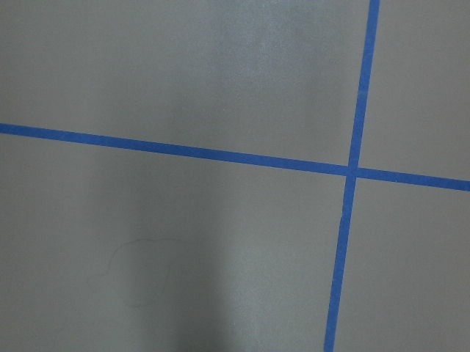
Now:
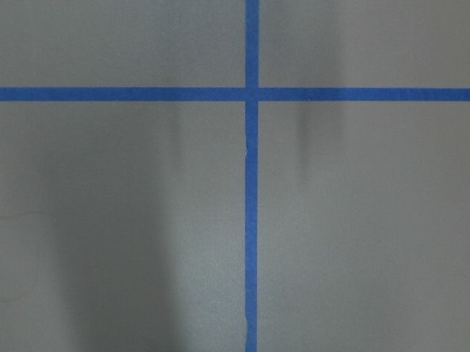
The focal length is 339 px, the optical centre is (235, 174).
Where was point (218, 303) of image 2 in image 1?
[302, 335]
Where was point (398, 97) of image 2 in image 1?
[468, 187]
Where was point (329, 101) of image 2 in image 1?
[412, 184]
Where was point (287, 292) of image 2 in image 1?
[361, 335]
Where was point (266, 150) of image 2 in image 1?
[358, 216]
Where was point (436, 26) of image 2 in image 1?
out of view
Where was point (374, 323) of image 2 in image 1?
out of view
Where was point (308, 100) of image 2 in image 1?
[396, 181]
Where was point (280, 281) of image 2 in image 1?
[356, 324]
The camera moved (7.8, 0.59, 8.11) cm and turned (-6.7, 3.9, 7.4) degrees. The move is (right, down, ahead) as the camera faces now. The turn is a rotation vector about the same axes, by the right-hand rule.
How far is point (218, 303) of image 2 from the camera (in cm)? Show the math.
Same point in image 1: (302, 335)
Lens distortion: small
Without the rotation = (302, 335) rotated by (6.7, -3.9, -7.4) degrees = (292, 279)
Shift in x = 292 - 218 = 74 px
Pixels from centre = 292 - 235 = 57 px
Depth = (focal length * move right - pixels from centre * move ahead) / shift = (339 * 7.8 - 57 * 8.11) / 74 = (2644.2 - 462.27) / 74 = 2181.93 / 74 = 29.5 cm
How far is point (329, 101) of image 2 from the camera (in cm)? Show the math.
Same point in image 1: (412, 184)
Lens distortion: small
Without the rotation = (412, 184) rotated by (6.7, -3.9, -7.4) degrees = (382, 124)
Shift in x = 382 - 329 = 53 px
Pixels from centre = 382 - 235 = 147 px
Depth = (focal length * move right - pixels from centre * move ahead) / shift = (339 * 7.8 - 147 * 8.11) / 53 = (2644.2 - 1192.17) / 53 = 1452.03 / 53 = 27.4 cm
